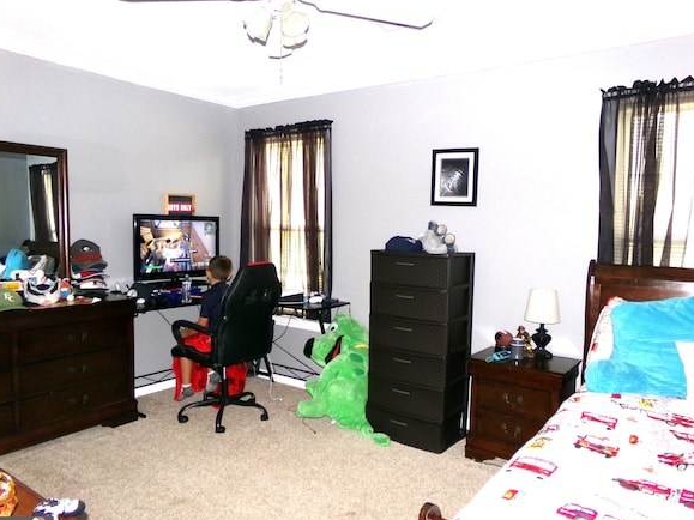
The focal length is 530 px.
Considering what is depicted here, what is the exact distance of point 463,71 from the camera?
3607 millimetres

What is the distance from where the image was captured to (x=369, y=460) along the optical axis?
3.15 m

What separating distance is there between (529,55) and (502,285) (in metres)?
1.47

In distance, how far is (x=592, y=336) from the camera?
2975 millimetres

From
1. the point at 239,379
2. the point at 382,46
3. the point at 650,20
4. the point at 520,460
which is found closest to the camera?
the point at 520,460

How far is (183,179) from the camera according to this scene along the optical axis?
15.0 feet

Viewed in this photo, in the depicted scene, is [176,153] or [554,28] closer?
[554,28]

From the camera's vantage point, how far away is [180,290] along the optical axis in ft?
14.2

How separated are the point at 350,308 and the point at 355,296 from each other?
11cm

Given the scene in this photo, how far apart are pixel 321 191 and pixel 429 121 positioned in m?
1.06

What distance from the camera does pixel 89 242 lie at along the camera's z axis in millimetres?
3907

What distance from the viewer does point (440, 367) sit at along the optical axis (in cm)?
329

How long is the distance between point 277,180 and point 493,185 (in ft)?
6.29

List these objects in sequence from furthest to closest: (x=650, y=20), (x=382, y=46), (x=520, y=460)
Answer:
(x=382, y=46), (x=650, y=20), (x=520, y=460)

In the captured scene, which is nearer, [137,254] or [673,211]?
[673,211]

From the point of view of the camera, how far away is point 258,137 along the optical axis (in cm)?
472

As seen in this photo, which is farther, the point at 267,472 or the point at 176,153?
the point at 176,153

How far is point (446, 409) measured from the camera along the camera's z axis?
3318 mm

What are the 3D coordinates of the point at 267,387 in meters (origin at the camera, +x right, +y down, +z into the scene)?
(-0.67, 1.08, 4.51)

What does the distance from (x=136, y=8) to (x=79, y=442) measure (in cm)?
258

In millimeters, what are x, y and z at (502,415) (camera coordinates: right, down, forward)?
(910, 906, 3106)

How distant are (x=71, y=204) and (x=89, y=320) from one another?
3.04ft

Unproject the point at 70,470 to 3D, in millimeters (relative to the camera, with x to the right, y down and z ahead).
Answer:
(-1542, 1171, 2985)
